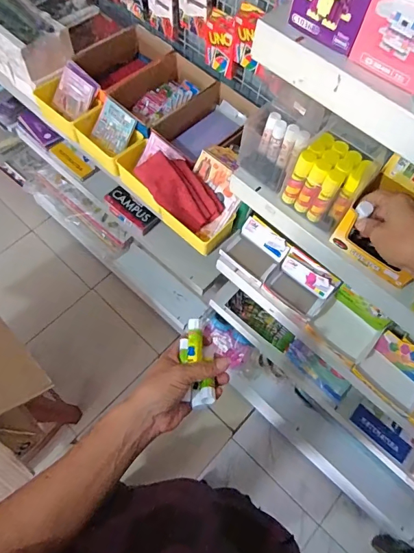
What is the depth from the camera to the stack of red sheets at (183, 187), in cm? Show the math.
Edge pixels: (147, 158), (210, 222)
Physical size across the view ≈ 20.4 cm
Size in pixels = sqrt((210 - 147)^2 + (222 - 158)^2) = 90 px
Focal length ≈ 390 px
Distance = focal length * physical size / size in pixels = 390 * 20.4 / 90 = 88.4 cm
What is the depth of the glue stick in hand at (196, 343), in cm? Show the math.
Edge pixels: (194, 318), (195, 362)
Physical size across the view ≈ 6.0 cm
Size in pixels = sqrt((195 - 194)^2 + (362 - 318)^2) = 44 px
Distance = focal length * physical size / size in pixels = 390 * 6.0 / 44 = 53.2 cm
